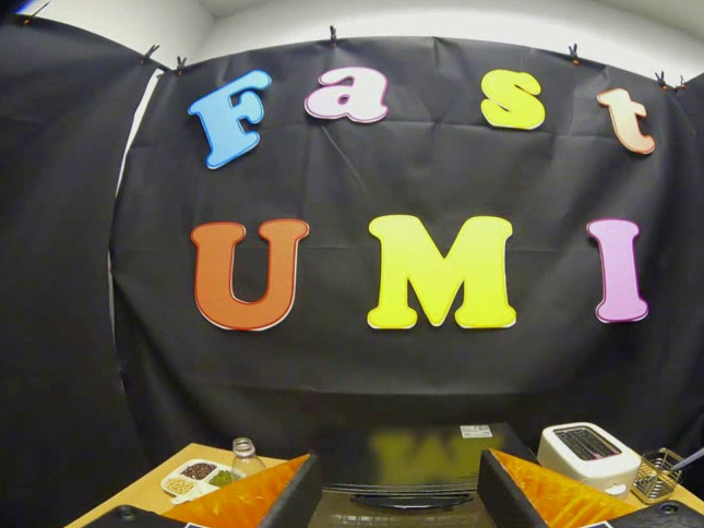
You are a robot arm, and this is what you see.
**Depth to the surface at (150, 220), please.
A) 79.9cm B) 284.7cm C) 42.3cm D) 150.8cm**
A) 79.9cm

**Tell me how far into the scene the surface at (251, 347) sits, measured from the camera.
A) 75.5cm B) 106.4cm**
A) 75.5cm

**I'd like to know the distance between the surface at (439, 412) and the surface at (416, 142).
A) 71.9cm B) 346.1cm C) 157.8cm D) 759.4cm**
A) 71.9cm

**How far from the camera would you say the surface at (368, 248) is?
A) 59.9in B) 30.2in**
B) 30.2in

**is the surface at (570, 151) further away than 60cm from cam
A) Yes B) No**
A) Yes

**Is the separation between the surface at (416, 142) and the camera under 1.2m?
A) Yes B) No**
A) Yes

